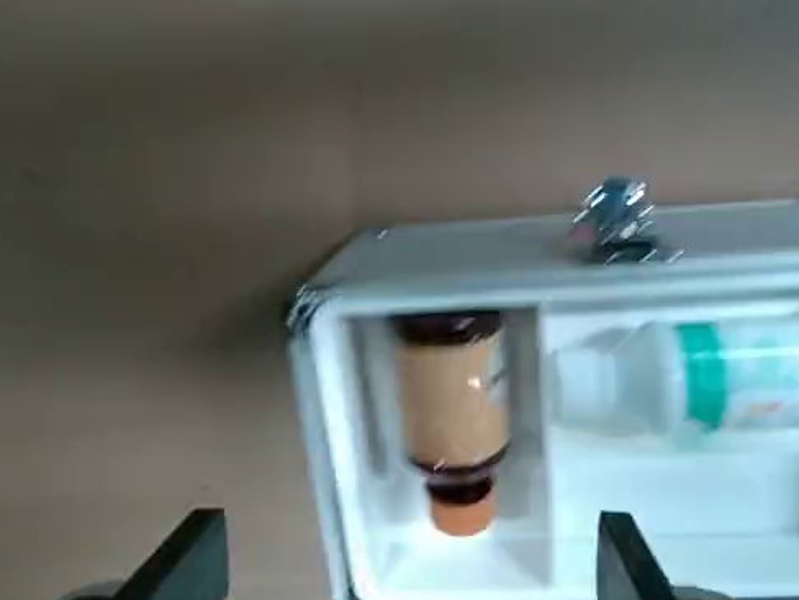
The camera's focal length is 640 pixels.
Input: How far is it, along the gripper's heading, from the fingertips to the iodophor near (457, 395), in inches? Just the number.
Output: 3.2
